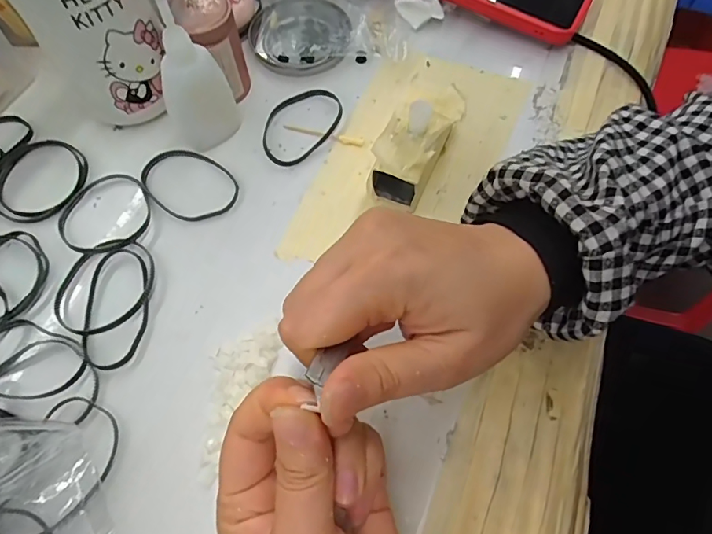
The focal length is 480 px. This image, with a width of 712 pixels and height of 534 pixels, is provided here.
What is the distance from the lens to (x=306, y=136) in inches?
13.53

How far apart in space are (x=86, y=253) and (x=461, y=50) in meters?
0.324

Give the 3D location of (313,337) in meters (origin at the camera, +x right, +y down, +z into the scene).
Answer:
(-0.015, 0.026, 0.175)

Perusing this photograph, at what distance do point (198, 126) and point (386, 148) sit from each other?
13.0 centimetres

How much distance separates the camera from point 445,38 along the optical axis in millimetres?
400

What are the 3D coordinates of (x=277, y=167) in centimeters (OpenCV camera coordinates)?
(-5.4, -6.8, 33.4)

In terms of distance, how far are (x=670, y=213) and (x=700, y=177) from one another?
2.5 cm

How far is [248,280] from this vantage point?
0.978 ft

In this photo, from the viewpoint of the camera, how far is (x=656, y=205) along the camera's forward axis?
239 millimetres

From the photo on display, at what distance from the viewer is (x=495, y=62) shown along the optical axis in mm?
401

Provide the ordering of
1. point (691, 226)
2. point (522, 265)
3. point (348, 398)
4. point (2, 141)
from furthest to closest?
point (2, 141) > point (691, 226) > point (522, 265) > point (348, 398)

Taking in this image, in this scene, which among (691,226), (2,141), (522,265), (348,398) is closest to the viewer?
(348,398)

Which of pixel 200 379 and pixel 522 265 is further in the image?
pixel 200 379

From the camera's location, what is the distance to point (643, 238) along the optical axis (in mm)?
234

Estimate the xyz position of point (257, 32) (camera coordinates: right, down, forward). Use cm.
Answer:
(-7.8, -18.6, 38.6)

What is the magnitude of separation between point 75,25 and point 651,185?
0.323 m

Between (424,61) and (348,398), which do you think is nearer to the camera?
(348,398)

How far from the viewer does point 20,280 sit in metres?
0.293

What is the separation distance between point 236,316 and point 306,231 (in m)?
0.070

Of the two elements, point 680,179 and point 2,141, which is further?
point 2,141

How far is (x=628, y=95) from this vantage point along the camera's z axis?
1.169 ft

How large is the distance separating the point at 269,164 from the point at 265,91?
6.9cm

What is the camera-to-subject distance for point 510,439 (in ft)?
0.820
